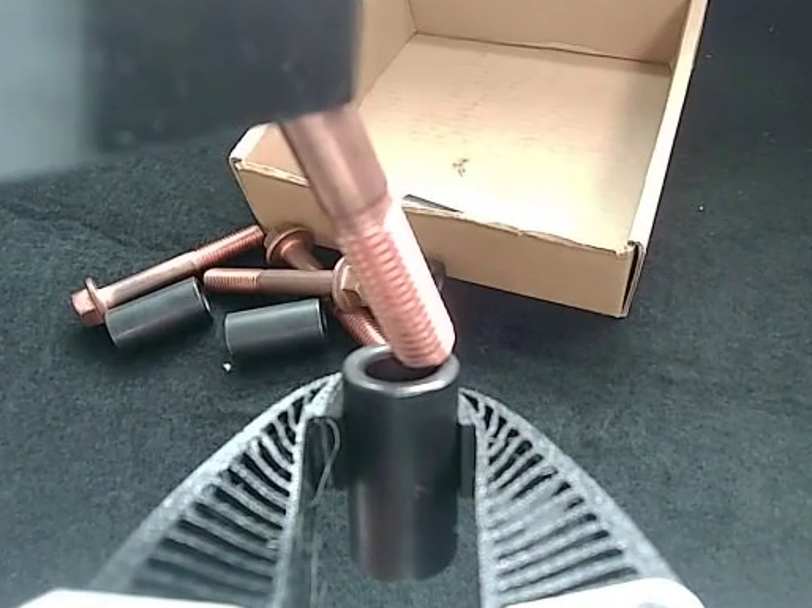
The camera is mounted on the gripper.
(1) how long is the dark sleeve at (400,479)
A: 12.7 cm B: 3.8 cm C: 2.1 cm D: 7.0 cm
Solution: B
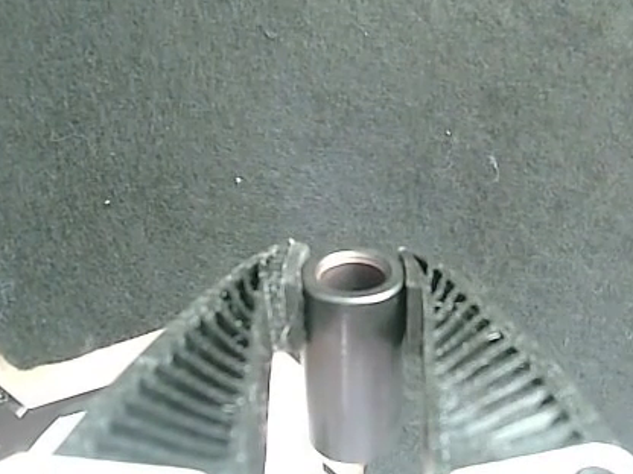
(2) how long is the dark grey sleeve at (352,353)
A: 8.1 cm B: 4.1 cm
Solution: B
